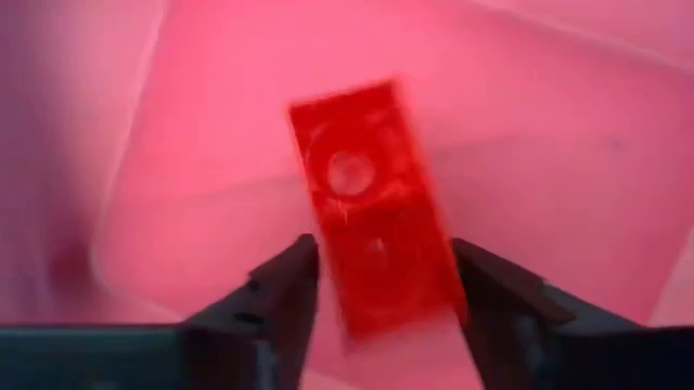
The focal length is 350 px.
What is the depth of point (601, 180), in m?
0.132
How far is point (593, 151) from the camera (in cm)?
13.1
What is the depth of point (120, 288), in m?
0.153
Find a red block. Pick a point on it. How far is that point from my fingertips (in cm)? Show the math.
Where the fingertips would meet: at (382, 259), depth ≈ 11.0 cm
Red block: at (392, 260), depth ≈ 9.3 cm
Ahead = object depth - fingertip depth = 9.3 - 11.0 = -1.7 cm
Right of the fingertips ≈ 0.1 cm
Down from the fingertips ≈ -0.3 cm
Distance = sqrt(ahead^2 + right^2 + down^2) = sqrt((-1.7)^2 + 0.1^2 + (-0.3)^2) = 1.7 cm
